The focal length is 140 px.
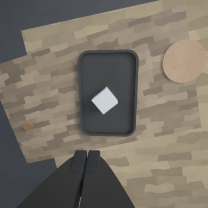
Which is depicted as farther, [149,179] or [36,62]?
[149,179]

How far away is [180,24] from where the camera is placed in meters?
0.331

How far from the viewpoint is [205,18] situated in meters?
0.327

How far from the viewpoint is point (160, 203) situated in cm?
44.7

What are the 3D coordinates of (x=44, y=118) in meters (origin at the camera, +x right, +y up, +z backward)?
(-0.175, -0.044, -0.403)

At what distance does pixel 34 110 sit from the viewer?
399mm

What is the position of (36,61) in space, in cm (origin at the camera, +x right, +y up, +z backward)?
(-18.3, 11.6, -36.7)

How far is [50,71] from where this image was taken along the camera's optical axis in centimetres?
37.2

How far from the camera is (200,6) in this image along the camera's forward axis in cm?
32.2

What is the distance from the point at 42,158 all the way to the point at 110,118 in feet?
0.848

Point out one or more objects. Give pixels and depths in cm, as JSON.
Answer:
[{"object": "tray", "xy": [118, 82], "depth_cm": 36.6}, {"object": "cube", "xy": [104, 100], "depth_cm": 33.2}, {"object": "coaster", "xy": [184, 61], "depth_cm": 34.5}]

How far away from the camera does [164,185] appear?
431mm

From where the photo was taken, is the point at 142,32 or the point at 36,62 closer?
the point at 142,32

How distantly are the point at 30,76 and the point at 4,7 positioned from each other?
119.4 centimetres

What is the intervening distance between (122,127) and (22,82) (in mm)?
310

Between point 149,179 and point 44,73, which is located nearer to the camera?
point 44,73

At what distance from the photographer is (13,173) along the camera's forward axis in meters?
1.473

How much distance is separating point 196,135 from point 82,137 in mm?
322
